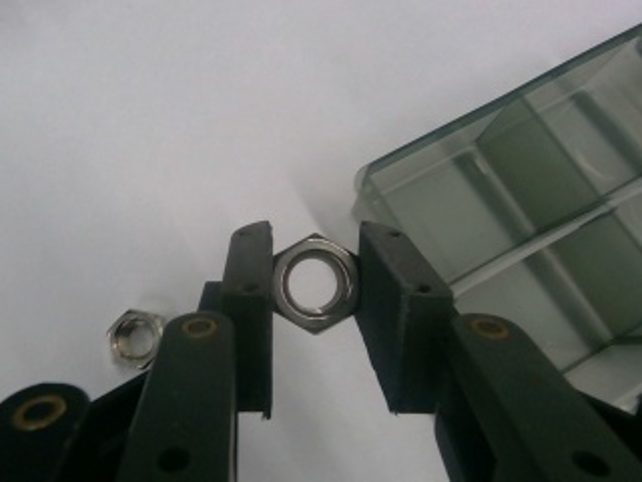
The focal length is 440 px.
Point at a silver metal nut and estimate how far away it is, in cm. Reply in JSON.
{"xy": [135, 334], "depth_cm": 17.0}
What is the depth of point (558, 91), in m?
0.19
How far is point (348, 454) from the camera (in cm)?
15.8
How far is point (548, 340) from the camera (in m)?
0.17
